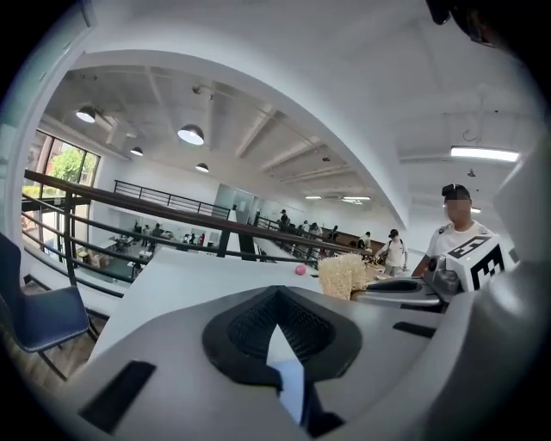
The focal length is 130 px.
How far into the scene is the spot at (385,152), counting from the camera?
I'd estimate 198.7 cm.
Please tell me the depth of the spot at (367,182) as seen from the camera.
Approximately 196.9 cm.
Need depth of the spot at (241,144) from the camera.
It's roughly 475.9 cm from the lens.
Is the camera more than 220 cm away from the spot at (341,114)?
no
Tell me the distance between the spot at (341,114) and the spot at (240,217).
Close to 634.5 cm.
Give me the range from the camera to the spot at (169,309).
Depth: 28.9 cm.
